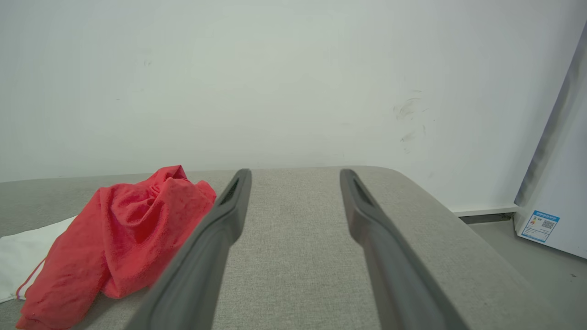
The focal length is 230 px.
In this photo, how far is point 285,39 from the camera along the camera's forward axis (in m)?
0.579

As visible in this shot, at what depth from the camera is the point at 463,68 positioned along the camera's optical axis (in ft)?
2.078

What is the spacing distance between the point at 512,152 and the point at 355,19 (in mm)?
712

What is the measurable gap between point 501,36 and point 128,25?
100.9 centimetres

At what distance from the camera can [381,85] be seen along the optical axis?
63.5 cm

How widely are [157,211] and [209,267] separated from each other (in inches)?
8.00

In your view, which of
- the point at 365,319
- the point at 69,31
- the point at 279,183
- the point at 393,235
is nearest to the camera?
the point at 393,235

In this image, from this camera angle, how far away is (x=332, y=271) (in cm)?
26.4

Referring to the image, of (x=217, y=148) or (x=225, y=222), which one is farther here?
(x=217, y=148)

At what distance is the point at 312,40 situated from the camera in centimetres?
58.3

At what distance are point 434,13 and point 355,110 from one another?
0.320 meters

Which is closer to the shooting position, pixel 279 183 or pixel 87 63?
pixel 279 183

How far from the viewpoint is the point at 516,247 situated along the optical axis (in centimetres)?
71.5

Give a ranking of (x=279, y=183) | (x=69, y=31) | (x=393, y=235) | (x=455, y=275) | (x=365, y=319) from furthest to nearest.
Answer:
(x=69, y=31) > (x=279, y=183) > (x=455, y=275) > (x=365, y=319) > (x=393, y=235)

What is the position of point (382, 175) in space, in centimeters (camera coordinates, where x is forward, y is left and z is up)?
(50.4, -20.1, -2.7)

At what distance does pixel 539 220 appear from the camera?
68.5 cm

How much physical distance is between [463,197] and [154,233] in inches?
37.80

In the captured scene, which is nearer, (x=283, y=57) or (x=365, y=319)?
(x=365, y=319)

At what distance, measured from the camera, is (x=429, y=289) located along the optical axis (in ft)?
0.185

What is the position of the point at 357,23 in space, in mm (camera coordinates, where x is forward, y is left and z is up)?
(574, -167, 363)

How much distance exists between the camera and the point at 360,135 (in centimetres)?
68.6

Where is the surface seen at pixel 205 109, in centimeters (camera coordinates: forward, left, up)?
(62.9, 24.7, 15.1)

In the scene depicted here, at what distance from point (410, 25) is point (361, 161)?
39.3 centimetres
